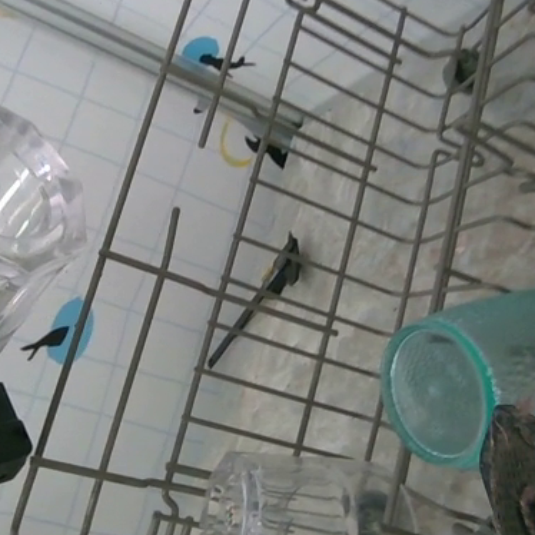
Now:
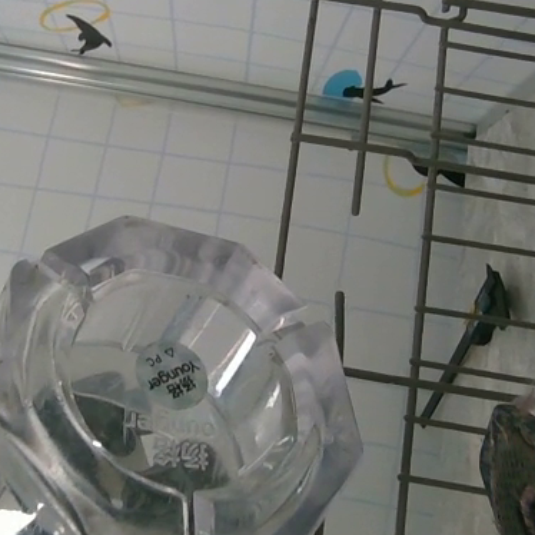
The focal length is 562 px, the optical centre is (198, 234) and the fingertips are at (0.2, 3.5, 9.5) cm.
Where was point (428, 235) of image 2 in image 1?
[255, 178]
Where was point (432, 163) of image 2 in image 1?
[265, 137]
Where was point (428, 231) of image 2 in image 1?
[256, 173]
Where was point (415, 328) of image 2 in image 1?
[231, 250]
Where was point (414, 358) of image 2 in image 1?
[224, 275]
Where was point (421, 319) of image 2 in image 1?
[236, 245]
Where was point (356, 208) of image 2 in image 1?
[202, 143]
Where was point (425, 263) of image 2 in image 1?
[248, 200]
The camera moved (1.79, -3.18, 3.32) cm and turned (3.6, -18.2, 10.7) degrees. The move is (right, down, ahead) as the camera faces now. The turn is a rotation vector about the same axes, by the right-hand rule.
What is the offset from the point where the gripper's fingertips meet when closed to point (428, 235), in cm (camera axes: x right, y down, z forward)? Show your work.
Match in image 1: (255, 178)
Lens distortion: small
Without the rotation = (255, 178) rotated by (-3.6, 18.2, -10.7) degrees = (437, 182)
Shift in y = 182 − 235 = -53 px
Pixels from centre = 182 − 234 = -52 px
Depth = (focal length × move down − pixels from centre × move ahead) ÷ shift = (562 × (-3.18) − (-52) × 3.32) ÷ (-53) = (-1787.16 − (-172.64)) ÷ (-53) = -1614.52 ÷ (-53) = 30.5 cm
Right of the camera = (x − centre x) × depth ÷ focal length = (428 − 198) × 30.5 ÷ 562 = 12.5 cm
Down from the camera = (y − centre y) × depth ÷ focal length = (235 − 234) × 30.5 ÷ 562 = 0.1 cm
From the fingertips = (right, down, depth) − fingertips = (12.5, 0.1, 30.5) − (0.2, 3.5, 9.5) = (12.3, -3.4, 21.0) cm
Would the fingertips close on that exact spot? no
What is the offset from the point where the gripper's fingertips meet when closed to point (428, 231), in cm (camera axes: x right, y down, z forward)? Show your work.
Match in image 1: (256, 173)
Lens distortion: small
Without the rotation = (256, 173) rotated by (-3.6, 18.2, -10.7) degrees = (437, 177)
Shift in y = 177 − 231 = -54 px
Pixels from centre = 177 − 234 = -57 px
Depth = (focal length × move down − pixels from centre × move ahead) ÷ shift = (562 × (-3.18) − (-57) × 3.32) ÷ (-54) = (-1787.16 − (-189.24)) ÷ (-54) = -1597.92 ÷ (-54) = 29.6 cm
Right of the camera = (x − centre x) × depth ÷ focal length = (428 − 198) × 29.6 ÷ 562 = 12.1 cm
Down from the camera = (y − centre y) × depth ÷ focal length = (231 − 234) × 29.6 ÷ 562 = -0.2 cm
From the fingertips = (right, down, depth) − fingertips = (12.1, -0.2, 29.6) − (0.2, 3.5, 9.5) = (11.9, -3.7, 20.1) cm
Would the fingertips close on that exact spot? no
